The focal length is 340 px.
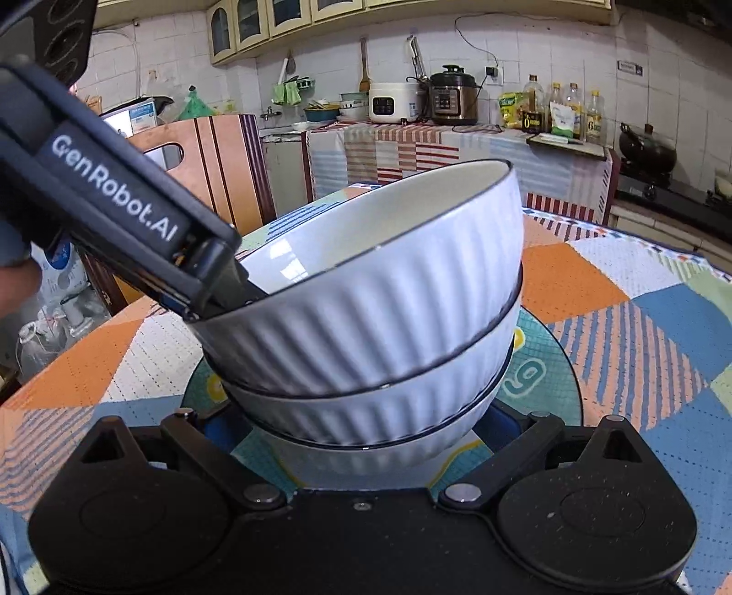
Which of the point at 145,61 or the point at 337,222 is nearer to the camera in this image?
the point at 337,222

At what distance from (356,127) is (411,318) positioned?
1.548 m

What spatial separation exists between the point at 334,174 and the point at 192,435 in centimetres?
160.1

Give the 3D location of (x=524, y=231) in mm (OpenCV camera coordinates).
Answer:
(216, -112, 403)

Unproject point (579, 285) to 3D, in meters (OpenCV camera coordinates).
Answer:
(0.226, -0.033, 0.299)

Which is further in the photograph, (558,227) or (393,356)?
(558,227)

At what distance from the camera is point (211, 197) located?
58.6 cm

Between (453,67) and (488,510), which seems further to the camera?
(453,67)

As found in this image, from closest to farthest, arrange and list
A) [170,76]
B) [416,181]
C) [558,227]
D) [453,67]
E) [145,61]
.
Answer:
1. [416,181]
2. [558,227]
3. [453,67]
4. [145,61]
5. [170,76]

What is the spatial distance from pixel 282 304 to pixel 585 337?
0.887 feet

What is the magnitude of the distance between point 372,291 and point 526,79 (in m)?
1.616

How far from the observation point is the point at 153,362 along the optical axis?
10.92 inches

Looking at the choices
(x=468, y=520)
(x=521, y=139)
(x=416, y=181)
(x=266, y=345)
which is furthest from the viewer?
(x=521, y=139)

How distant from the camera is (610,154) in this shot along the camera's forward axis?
0.863m

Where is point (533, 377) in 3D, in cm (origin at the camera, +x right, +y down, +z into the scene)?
(9.1, 3.2, 16.1)

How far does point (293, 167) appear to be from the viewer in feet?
5.414

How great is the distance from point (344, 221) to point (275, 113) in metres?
2.373

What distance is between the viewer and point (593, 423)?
178mm

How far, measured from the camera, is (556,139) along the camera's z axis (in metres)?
0.923

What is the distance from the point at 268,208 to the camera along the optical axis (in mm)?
657

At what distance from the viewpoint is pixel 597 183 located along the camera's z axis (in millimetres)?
848

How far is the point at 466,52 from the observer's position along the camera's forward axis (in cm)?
116.0
